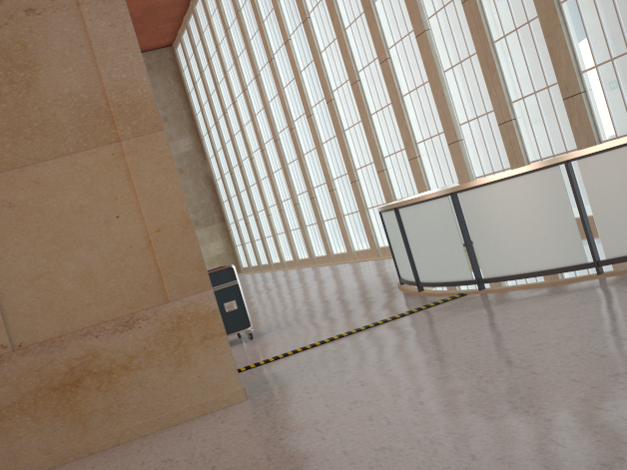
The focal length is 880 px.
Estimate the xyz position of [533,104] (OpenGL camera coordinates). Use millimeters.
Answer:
(5656, 3362, -22788)

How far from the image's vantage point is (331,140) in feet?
126

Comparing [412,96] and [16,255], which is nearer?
[16,255]

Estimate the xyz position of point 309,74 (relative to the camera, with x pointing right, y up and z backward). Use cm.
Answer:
(-20, 703, -3865)

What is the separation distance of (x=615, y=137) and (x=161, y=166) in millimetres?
12709

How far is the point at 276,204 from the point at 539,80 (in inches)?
1157

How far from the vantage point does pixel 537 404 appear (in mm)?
7005

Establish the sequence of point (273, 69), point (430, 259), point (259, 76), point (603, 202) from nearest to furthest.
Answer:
point (603, 202), point (430, 259), point (273, 69), point (259, 76)

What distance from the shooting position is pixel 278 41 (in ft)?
136

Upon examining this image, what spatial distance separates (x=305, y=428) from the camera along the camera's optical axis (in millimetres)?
8547

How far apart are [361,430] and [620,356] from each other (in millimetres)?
2340

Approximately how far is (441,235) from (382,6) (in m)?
16.4

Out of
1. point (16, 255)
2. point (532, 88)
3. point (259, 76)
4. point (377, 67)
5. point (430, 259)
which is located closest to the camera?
point (16, 255)

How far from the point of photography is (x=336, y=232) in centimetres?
4139

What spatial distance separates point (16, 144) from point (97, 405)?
3.27 meters

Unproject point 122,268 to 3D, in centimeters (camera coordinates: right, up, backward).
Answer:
(-233, -41, -1074)

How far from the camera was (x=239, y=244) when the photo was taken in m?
64.1

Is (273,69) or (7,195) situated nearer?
(7,195)

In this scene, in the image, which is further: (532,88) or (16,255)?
(532,88)

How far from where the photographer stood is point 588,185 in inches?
482

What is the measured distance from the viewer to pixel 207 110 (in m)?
61.0

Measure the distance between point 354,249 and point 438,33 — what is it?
14868mm

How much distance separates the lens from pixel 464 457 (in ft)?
20.4
